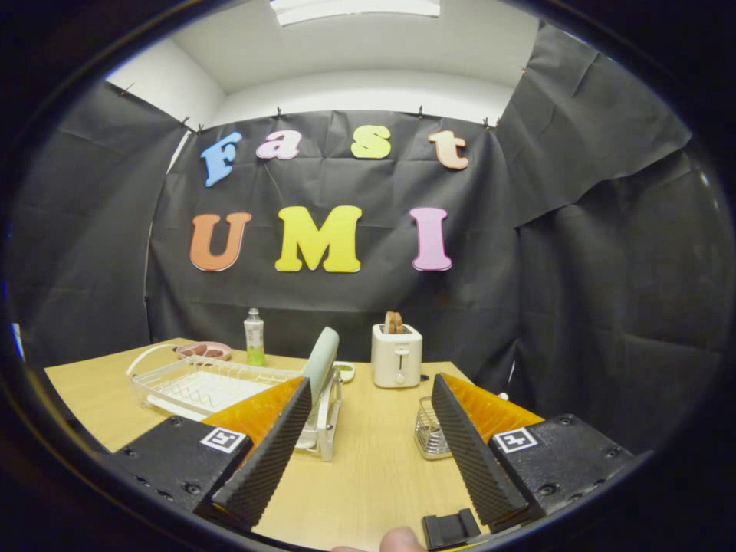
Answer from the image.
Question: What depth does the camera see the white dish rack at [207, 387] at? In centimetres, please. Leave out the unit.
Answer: 40.4

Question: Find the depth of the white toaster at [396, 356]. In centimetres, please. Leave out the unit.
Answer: 56.3

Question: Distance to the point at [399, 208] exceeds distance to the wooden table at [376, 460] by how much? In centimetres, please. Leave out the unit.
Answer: 68.9

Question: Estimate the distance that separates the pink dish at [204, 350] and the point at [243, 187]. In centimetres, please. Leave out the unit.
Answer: 78.6

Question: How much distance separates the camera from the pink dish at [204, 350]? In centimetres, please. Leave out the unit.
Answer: 68.0

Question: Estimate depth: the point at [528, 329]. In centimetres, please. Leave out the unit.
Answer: 80.5

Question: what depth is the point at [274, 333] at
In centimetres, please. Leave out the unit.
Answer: 88.8

